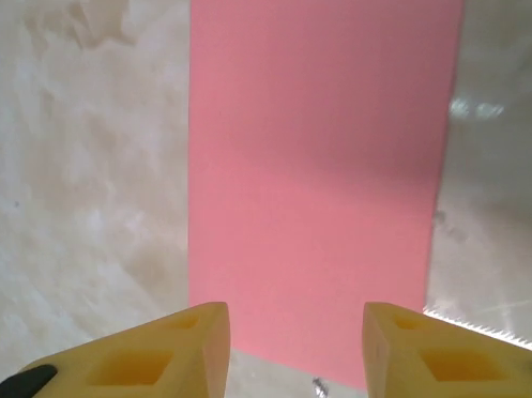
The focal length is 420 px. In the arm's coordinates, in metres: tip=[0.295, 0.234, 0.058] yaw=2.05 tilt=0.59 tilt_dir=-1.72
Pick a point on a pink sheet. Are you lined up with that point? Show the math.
Pink sheet: at (322, 116)
Spot straight below the gripper: (371, 253)
Offset right in the image ≈ -0.016 m
Offset up in the image ≈ 0.045 m
Image right, in the arm's axes = (cos(yaw), sin(yaw)) = (cos(2.05), sin(2.05)) = (-0.461, 0.887)
Image up, in the arm's axes = (-sin(yaw), cos(yaw)) = (-0.887, -0.461)
Move = offset right × image right + offset up × image up = -0.016 × (-0.461, 0.887) + 0.045 × (-0.887, -0.461) = (-0.033, -0.035) m
Goal = tip + move = (0.295, 0.234) + (-0.033, -0.035) = (0.262, 0.199) m
Distance to move = √((-0.033)² + (-0.035)²) = 0.048 m
Lined up (within 0.02 m)? 0.048 ≥ 0.02, so no
